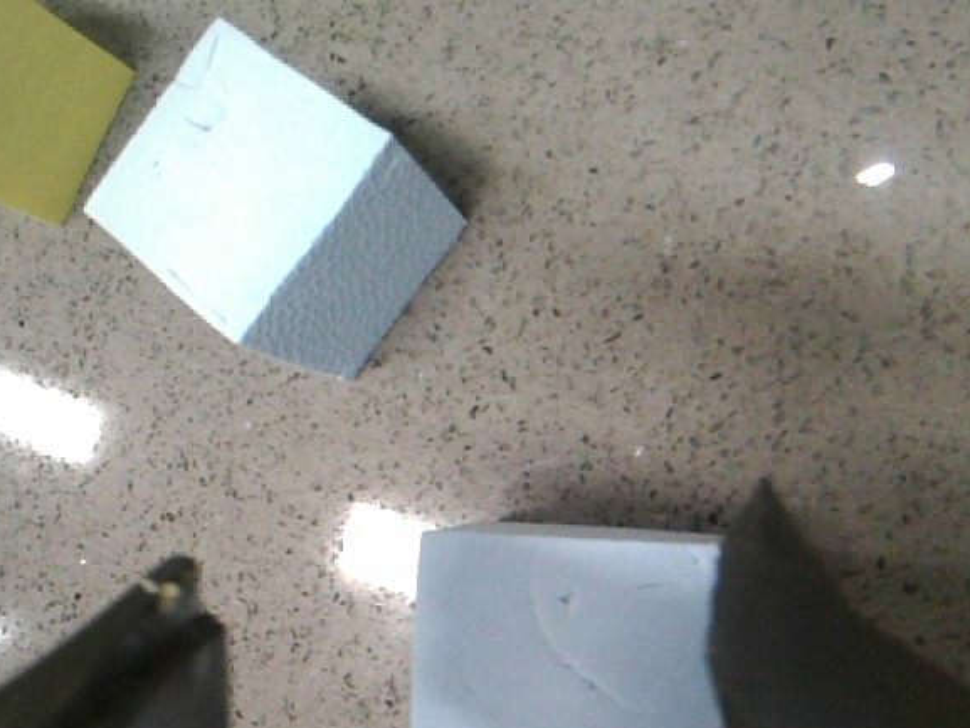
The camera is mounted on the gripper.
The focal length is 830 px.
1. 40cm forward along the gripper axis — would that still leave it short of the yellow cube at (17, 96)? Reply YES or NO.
NO
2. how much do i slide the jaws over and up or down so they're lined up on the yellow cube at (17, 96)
Move 13.3cm left and 6.4cm up to align with the yellow cube at (17, 96).
